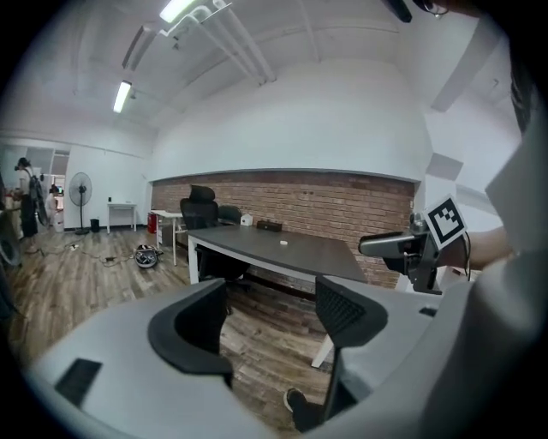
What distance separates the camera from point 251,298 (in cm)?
129.4

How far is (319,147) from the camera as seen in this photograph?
1143 millimetres

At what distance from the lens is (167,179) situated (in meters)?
2.496

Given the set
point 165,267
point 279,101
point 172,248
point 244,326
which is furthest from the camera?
point 172,248

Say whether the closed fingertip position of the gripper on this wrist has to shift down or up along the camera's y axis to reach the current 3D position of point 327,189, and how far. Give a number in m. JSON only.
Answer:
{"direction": "up", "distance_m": 0.356}

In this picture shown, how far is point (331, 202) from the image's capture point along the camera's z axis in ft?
4.112

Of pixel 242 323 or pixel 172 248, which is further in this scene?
pixel 172 248

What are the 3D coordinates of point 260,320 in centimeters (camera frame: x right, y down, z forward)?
(-11.2, 94.4, 100.9)

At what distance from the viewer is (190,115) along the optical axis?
200.0 centimetres

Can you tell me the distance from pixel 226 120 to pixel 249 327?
100.28 inches

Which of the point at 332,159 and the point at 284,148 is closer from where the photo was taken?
the point at 332,159

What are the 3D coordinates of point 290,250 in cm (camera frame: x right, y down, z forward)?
(11.2, 20.5, 79.1)

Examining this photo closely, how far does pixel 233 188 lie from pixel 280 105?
1.238 meters

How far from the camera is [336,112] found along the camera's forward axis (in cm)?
104.4

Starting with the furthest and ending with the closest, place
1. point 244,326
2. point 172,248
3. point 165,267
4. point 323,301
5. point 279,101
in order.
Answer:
1. point 172,248
2. point 165,267
3. point 279,101
4. point 244,326
5. point 323,301

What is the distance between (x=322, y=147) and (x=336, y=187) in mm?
431

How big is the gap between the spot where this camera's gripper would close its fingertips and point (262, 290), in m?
1.609

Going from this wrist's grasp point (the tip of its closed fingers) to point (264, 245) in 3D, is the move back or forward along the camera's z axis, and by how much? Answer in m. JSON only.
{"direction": "forward", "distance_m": 0.730}

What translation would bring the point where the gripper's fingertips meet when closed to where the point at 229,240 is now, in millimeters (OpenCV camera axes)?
(-306, 99, 737)

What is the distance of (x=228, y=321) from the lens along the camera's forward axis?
0.936 metres

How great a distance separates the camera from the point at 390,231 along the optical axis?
3.377 ft

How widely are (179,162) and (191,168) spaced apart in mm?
513

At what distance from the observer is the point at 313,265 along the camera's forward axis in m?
0.596

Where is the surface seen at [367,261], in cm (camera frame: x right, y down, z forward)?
(95.9, 43.5, 110.0)

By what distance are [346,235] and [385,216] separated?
452 mm

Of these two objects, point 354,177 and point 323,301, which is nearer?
point 323,301

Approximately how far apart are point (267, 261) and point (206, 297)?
0.595m
